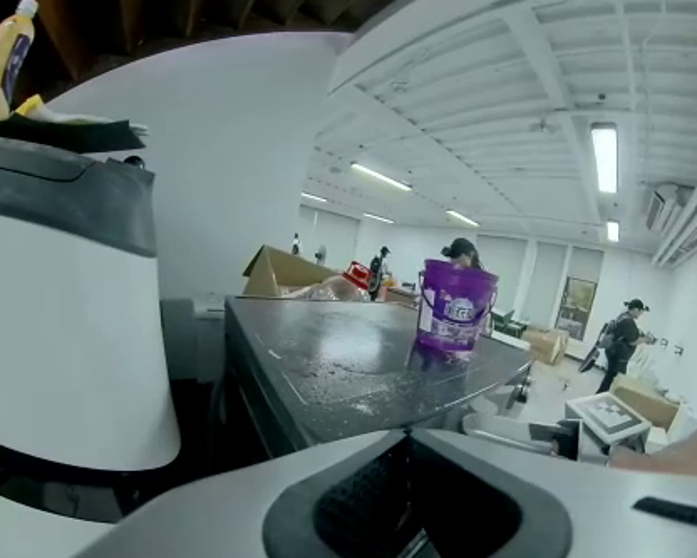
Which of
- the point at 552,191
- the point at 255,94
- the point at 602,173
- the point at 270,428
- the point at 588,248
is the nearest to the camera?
the point at 270,428

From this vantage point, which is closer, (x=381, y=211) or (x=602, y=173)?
(x=602, y=173)

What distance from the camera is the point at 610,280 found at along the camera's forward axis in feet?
10.820

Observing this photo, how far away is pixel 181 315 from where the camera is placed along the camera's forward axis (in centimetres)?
132.0

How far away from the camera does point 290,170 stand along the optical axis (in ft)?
5.426

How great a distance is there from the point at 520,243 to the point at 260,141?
17.106 feet

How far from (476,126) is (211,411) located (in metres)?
3.179

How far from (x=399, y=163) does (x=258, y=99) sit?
9.758ft

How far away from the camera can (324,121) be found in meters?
3.112

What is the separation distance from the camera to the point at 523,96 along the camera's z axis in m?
1.622

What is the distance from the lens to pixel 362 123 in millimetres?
2950

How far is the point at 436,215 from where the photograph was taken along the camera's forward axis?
202.14 inches

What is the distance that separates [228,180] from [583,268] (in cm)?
590.7

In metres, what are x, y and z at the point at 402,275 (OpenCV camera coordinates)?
(1.117, -0.081, 5.184)

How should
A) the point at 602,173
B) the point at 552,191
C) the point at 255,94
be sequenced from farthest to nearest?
the point at 552,191, the point at 602,173, the point at 255,94

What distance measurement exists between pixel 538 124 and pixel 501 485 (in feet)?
7.743

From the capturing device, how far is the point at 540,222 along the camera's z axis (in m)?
4.137

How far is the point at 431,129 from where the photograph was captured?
2729 millimetres

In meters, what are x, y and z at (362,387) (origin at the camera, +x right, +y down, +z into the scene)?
(0.014, 0.128, 0.282)

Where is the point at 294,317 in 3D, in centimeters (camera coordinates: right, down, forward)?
(-11.4, 7.8, 53.0)

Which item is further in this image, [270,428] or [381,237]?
[381,237]

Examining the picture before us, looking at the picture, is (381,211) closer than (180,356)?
No

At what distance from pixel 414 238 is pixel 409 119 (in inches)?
109.97
